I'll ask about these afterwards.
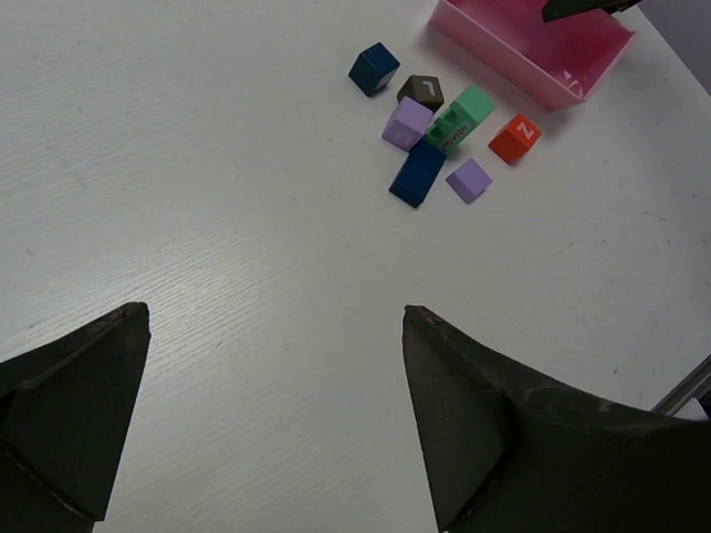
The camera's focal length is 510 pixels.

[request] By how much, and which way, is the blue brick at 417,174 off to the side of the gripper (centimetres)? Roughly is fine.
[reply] Right: 11 cm
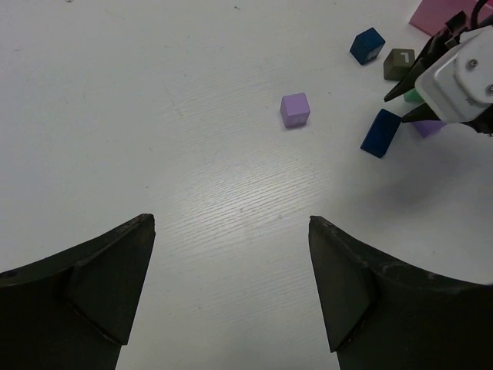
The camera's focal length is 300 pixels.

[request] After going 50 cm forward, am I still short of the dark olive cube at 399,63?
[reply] No
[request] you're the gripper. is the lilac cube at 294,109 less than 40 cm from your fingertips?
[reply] Yes
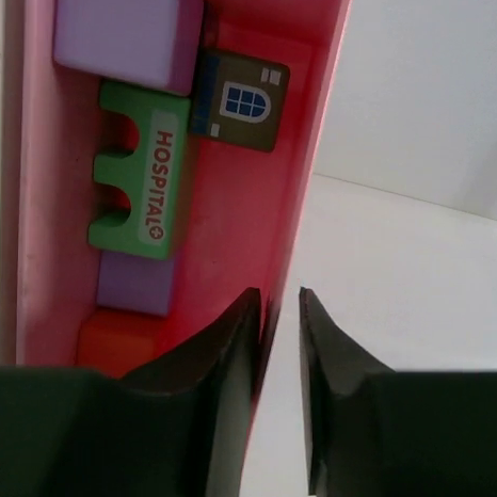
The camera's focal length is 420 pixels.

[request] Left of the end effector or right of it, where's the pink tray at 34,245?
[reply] Left
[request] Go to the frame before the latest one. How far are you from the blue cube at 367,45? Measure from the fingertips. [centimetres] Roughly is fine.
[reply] Around 37 cm
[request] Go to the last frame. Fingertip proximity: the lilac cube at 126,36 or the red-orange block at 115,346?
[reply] The red-orange block
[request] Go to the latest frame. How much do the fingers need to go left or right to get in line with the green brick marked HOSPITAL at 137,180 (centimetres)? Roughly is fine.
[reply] Left: 5 cm
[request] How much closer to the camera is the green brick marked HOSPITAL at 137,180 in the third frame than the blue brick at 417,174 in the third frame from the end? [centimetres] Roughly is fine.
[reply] 30 cm
